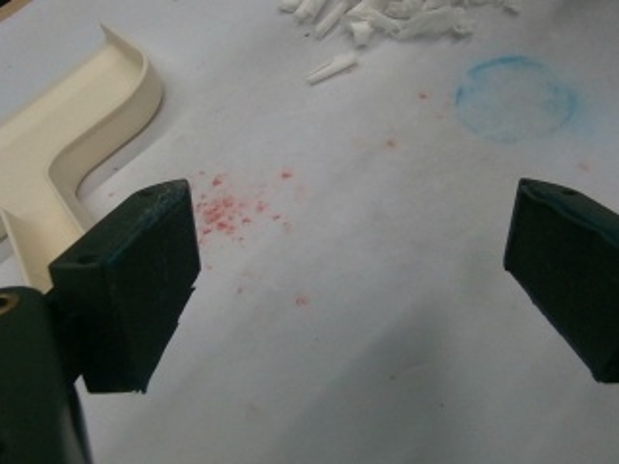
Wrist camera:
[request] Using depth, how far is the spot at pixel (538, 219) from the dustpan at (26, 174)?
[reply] 9.8 in
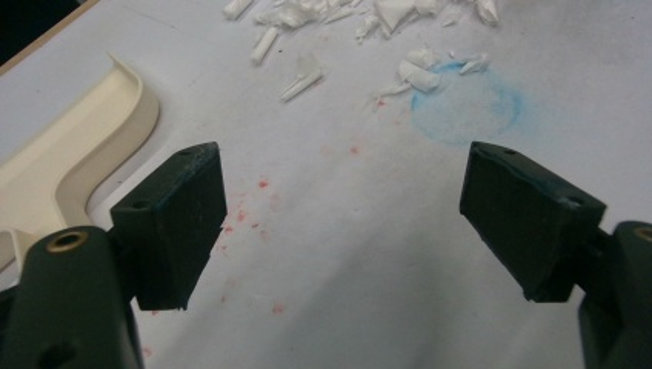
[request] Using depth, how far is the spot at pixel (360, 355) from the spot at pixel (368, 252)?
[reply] 1.4 in
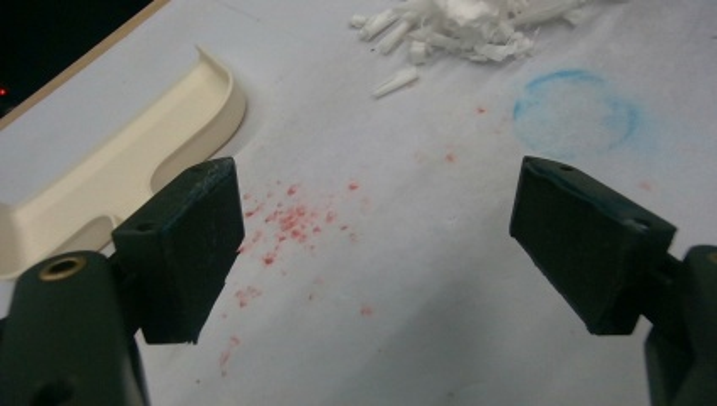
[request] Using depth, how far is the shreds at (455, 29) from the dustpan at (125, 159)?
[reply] 8.8 in
